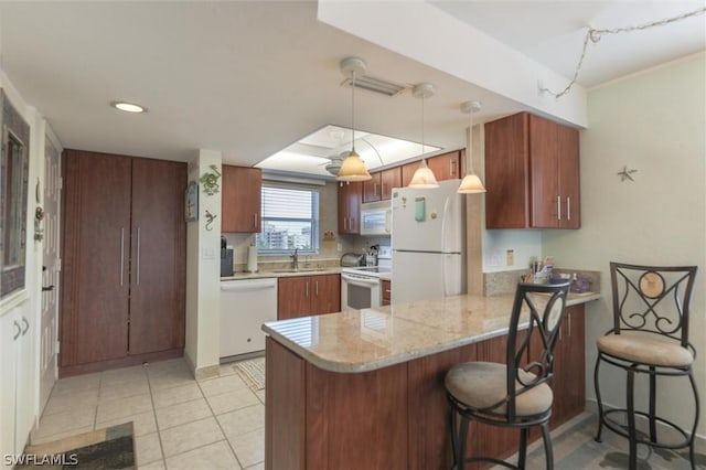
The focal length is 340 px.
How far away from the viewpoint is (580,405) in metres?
2.54

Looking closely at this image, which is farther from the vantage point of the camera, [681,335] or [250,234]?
[250,234]

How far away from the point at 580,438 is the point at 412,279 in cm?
157

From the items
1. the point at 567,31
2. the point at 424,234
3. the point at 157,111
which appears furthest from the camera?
the point at 424,234

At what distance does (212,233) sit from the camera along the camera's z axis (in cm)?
331

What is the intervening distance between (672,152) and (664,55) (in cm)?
62

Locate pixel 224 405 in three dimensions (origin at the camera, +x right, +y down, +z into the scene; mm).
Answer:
(-1031, 1367, 2715)

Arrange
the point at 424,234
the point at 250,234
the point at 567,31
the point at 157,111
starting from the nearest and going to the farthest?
the point at 567,31, the point at 157,111, the point at 424,234, the point at 250,234

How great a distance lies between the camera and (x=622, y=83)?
2.47m

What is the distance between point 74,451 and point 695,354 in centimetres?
396

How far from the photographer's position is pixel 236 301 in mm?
3652

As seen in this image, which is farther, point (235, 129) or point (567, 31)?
point (235, 129)

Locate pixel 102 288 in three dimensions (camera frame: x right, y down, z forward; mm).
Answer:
(-2511, 535, 3387)

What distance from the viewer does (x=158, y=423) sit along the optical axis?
2.45 m

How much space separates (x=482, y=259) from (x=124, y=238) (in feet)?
11.4

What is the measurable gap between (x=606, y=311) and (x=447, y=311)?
1434mm

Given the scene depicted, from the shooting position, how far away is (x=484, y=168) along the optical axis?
2.59 metres

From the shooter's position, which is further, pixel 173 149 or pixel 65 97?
pixel 173 149

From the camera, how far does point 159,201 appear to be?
12.0ft

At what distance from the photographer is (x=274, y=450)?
1.61 m

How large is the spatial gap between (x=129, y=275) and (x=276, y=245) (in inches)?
71.2

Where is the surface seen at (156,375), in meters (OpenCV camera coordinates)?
(-1.92, 1.37, 3.30)

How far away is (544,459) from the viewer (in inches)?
80.0
